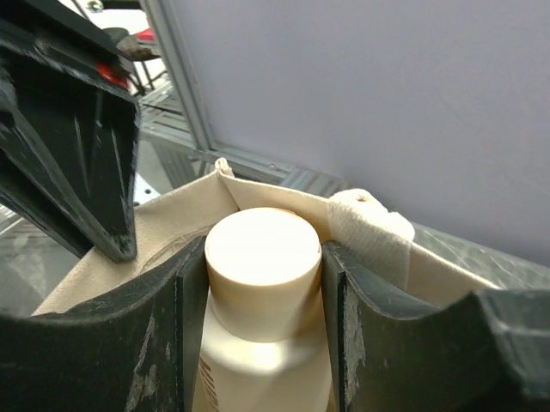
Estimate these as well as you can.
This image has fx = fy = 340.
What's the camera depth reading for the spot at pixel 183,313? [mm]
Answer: about 103 mm
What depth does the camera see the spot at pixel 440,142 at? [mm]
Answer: about 421 mm
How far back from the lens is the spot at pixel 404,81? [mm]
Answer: about 397 mm
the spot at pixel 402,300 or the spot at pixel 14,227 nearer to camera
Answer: the spot at pixel 402,300
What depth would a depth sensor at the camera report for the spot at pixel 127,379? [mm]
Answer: about 68 mm
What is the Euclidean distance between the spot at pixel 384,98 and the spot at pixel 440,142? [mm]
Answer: about 90 mm
